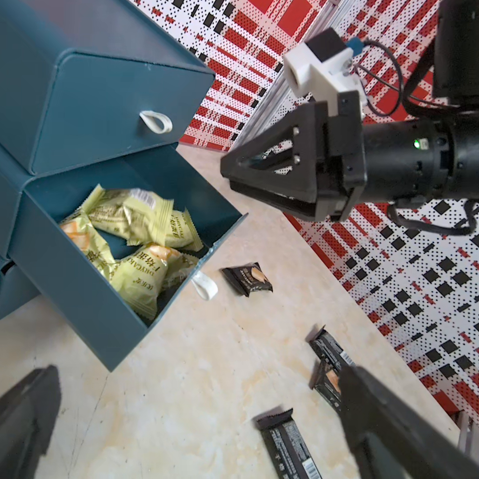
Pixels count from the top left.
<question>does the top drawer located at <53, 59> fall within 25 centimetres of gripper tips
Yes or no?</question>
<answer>Yes</answer>
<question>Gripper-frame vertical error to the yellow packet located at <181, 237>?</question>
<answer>7.5 centimetres down</answer>
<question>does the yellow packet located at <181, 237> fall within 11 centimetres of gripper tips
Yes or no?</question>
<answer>No</answer>
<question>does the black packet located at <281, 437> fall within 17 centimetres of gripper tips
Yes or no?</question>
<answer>No</answer>
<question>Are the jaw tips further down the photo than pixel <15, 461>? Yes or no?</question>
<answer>No</answer>
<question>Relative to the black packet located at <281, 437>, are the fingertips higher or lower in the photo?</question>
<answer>Higher</answer>
